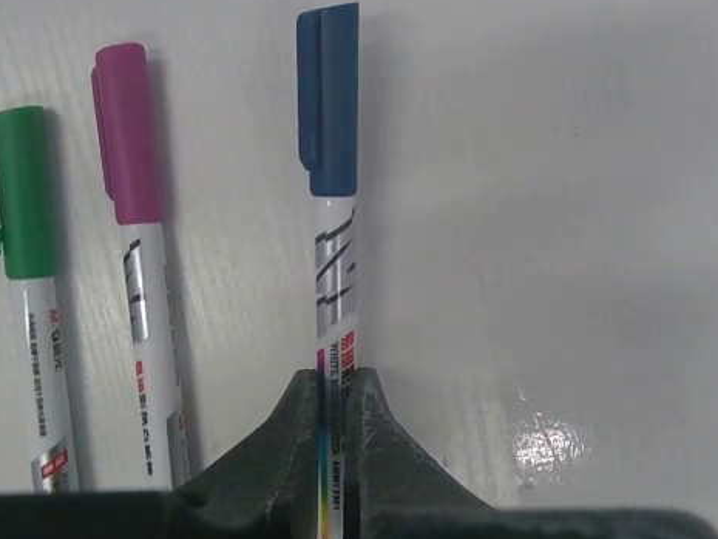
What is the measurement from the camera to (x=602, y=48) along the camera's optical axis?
0.498ft

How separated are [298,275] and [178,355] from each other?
38 mm

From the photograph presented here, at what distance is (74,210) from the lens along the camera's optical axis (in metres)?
0.153

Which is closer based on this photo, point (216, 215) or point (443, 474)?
point (443, 474)

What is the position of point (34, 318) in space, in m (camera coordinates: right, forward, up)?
(-0.079, 0.147, -0.012)

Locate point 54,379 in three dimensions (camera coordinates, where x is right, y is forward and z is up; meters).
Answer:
(-0.076, 0.150, -0.027)

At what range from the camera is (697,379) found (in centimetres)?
15.9

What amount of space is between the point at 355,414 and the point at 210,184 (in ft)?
0.237

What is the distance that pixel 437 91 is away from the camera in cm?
15.2

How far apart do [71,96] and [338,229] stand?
0.253 ft

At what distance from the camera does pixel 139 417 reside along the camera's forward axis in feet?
0.517

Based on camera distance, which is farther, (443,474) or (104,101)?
(104,101)

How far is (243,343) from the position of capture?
157 mm

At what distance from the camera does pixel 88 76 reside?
151 millimetres

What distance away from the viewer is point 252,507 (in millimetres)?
70

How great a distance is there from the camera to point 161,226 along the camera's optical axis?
15.0 cm

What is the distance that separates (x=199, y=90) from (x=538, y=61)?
0.281ft

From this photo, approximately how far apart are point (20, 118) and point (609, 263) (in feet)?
0.493

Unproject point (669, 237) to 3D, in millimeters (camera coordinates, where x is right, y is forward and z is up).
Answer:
(82, 156, 9)

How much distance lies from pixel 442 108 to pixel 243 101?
0.050 m
